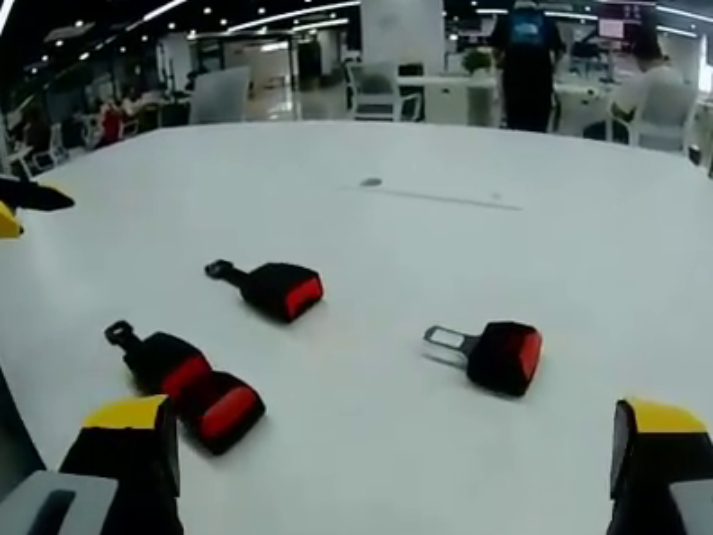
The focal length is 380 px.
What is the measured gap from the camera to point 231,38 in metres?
5.529

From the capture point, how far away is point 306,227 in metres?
0.514

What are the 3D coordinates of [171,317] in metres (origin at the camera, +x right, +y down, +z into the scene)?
(-0.186, 0.053, 0.352)

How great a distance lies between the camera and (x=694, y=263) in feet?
1.092

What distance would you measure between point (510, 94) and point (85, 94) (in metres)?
6.470

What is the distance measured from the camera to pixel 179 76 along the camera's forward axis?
5.523 m

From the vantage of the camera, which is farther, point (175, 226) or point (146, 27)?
point (146, 27)

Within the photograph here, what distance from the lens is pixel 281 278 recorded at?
352mm

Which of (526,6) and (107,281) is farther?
(526,6)

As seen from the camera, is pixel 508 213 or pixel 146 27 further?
pixel 146 27

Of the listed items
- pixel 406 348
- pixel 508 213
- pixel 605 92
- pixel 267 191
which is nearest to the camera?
pixel 406 348

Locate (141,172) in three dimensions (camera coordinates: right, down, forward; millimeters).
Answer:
(-627, -262, 954)

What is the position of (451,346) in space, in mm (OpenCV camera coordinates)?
(74, 63, 291)

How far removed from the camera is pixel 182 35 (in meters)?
5.407

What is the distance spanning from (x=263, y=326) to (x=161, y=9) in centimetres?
702.8

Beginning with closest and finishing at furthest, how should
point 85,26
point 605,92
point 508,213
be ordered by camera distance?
point 508,213 → point 605,92 → point 85,26

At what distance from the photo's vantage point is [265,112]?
17.356 ft

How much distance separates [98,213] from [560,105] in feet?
10.131

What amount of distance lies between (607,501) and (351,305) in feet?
0.877

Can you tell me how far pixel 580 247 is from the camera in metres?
0.401

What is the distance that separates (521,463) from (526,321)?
0.142 m

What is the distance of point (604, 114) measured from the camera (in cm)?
238.1

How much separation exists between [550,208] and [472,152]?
1.118 feet
